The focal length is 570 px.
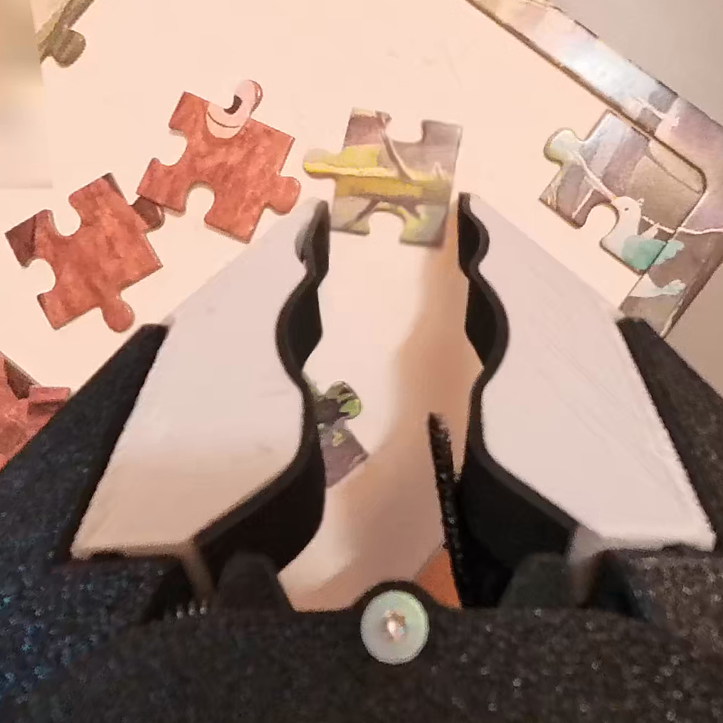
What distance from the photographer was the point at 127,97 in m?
0.155

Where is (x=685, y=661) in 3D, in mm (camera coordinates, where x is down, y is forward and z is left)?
(25, 53, -28)

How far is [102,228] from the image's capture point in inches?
6.30

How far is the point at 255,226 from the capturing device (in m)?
0.156

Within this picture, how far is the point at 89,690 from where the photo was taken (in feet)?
0.181

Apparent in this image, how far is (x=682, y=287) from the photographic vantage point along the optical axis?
14.6cm

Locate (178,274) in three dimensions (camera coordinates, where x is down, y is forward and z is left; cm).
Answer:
(-2.7, 16.0, 5.0)

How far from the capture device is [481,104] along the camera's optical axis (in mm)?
145

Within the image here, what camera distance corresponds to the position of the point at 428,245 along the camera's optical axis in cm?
15.1

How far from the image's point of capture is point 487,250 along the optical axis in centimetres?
10.7

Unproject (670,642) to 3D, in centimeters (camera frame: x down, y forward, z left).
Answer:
(2.4, 5.4, -2.8)

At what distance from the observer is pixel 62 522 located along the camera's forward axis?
2.81 inches
